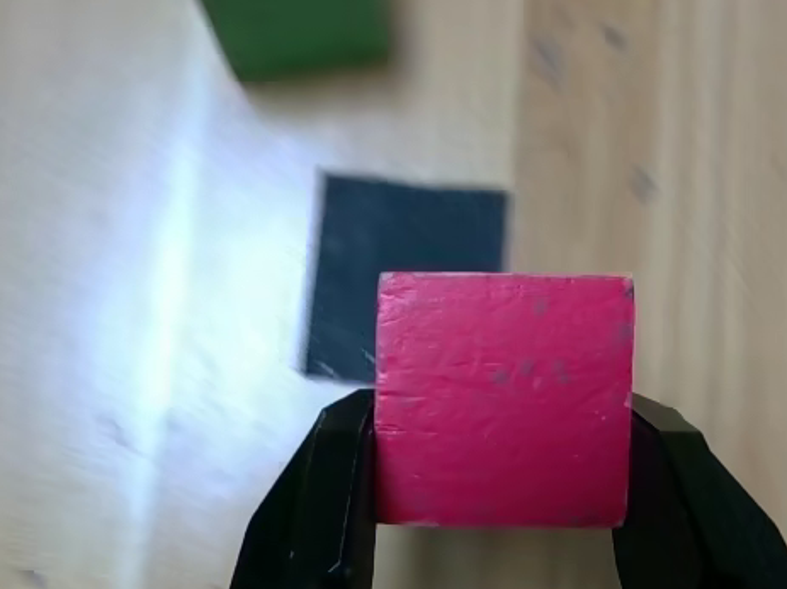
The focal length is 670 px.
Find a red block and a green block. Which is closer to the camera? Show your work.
Red block: pixel (503, 370), depth ≈ 10.2 cm
Green block: pixel (281, 24), depth ≈ 15.6 cm
Compare the depths: 10.2 < 15.6
Closer to the camera: red block
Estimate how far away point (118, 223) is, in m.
0.17
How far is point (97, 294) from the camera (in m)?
0.17
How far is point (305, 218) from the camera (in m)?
0.17
